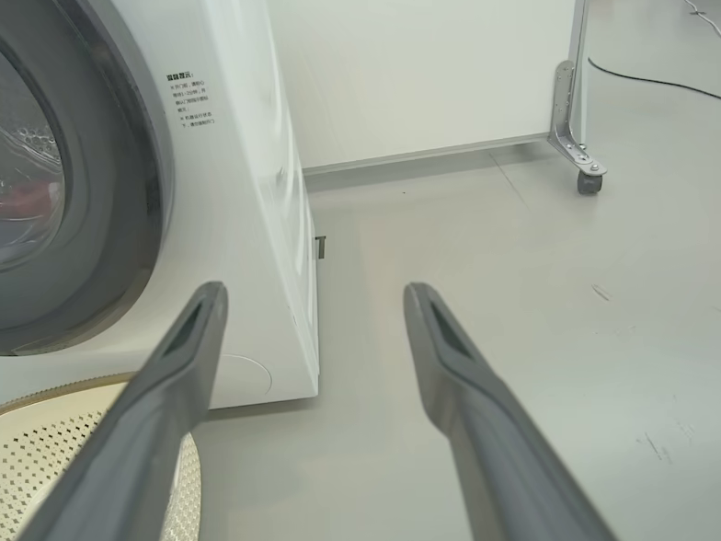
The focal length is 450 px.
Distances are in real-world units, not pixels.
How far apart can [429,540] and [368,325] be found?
35.0cm

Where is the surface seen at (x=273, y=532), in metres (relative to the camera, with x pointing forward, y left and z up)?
(0.495, 0.100, -0.304)

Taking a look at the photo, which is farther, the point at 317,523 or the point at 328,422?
the point at 328,422

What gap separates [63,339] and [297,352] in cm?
27.0

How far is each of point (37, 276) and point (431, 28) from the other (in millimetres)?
835

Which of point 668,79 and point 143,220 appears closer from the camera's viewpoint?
point 143,220

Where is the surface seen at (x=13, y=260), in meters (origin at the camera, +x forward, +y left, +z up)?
(0.436, 0.377, 0.012)

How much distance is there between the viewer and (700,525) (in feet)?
1.531

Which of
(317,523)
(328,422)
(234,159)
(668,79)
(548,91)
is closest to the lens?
(234,159)

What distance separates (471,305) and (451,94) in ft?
1.609

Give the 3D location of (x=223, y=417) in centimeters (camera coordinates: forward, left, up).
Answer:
(63.5, 20.3, -21.8)

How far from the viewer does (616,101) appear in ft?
4.476

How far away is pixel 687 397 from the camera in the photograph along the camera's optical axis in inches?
23.15

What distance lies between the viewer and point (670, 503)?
0.487 m

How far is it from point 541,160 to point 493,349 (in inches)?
25.08

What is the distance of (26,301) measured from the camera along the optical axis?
0.432 meters

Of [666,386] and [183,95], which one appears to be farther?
[666,386]

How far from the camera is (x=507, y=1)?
0.906 m

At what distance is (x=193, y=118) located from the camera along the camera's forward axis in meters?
0.378

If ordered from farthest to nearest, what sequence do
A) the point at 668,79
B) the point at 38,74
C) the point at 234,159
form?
the point at 668,79 → the point at 234,159 → the point at 38,74

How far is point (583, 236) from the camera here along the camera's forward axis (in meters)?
0.879

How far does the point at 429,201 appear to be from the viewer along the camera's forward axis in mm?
1061

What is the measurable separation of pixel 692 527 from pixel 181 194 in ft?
1.977
